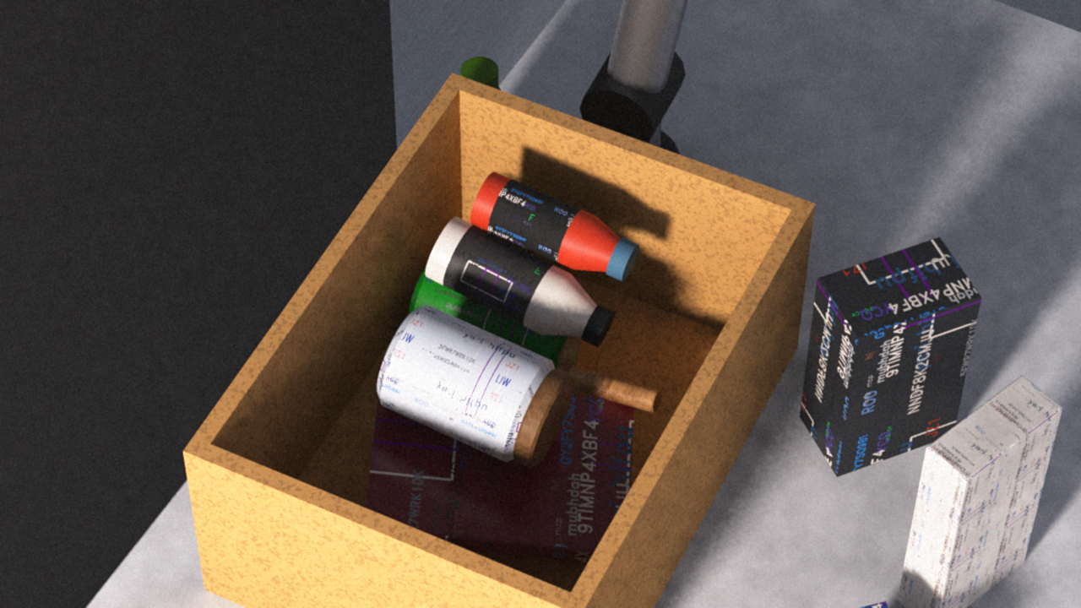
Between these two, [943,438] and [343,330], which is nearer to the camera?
[943,438]

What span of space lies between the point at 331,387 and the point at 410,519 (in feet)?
0.48

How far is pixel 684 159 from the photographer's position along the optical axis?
2.06 metres

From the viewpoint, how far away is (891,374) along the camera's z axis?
79.16 inches

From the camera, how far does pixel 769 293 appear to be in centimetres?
199.7

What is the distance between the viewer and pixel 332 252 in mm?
2002

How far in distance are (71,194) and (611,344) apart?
539 millimetres

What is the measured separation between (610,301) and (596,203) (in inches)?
3.85

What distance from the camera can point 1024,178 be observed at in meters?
2.28

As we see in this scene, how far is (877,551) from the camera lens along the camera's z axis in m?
2.04

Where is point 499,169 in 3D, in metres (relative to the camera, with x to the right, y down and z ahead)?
(-0.032, -0.105, 2.153)

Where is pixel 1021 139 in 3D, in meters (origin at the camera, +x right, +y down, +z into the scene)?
(0.400, -0.137, 2.308)

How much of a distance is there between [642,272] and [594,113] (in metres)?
0.13

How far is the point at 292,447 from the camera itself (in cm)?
204.4

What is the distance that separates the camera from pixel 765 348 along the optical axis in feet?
6.73

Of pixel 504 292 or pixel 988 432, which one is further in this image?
pixel 504 292

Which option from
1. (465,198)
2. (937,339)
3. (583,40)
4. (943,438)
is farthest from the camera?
(583,40)
